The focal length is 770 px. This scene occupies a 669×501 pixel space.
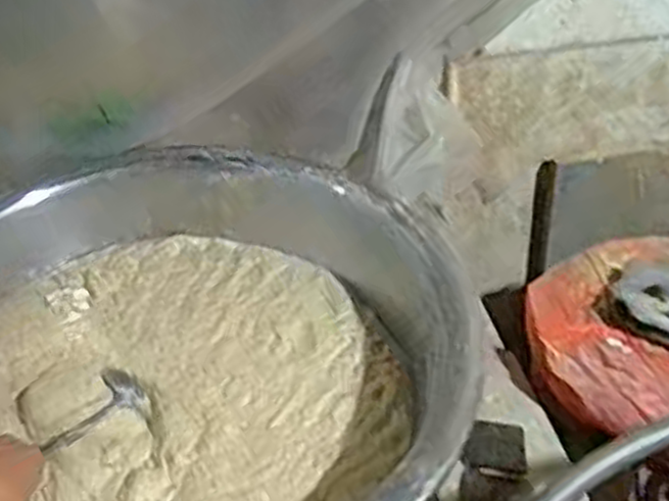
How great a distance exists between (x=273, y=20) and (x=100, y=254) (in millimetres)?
418

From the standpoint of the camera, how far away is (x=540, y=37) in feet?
3.357

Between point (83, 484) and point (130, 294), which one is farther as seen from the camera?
point (130, 294)

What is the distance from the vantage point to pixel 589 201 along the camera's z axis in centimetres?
115.1

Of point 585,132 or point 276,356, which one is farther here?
point 585,132

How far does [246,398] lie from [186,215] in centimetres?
29.0

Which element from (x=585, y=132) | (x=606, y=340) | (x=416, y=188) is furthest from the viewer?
(x=585, y=132)

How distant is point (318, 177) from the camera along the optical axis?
942mm

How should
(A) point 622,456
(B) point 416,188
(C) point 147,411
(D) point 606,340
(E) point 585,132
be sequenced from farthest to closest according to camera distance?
(E) point 585,132 > (B) point 416,188 > (D) point 606,340 > (C) point 147,411 > (A) point 622,456

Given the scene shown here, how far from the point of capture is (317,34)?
93.5cm

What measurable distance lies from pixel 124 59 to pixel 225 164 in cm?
24.6

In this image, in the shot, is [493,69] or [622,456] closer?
[622,456]

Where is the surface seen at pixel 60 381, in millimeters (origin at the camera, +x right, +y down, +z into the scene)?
(-294, 141, 813)

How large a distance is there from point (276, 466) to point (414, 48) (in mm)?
518

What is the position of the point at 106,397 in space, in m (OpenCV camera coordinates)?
(-0.237, 0.152, 0.793)

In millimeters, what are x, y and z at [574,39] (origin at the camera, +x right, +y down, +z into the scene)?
(300, -274, 1039)

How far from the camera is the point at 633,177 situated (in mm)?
1144

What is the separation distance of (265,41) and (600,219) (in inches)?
20.88

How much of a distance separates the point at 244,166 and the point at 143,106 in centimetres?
24.9

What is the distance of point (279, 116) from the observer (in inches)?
38.73

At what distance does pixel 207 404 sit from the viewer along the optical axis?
80.5cm

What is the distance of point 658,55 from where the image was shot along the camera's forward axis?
107.4cm

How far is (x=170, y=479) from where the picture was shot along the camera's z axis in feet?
2.426
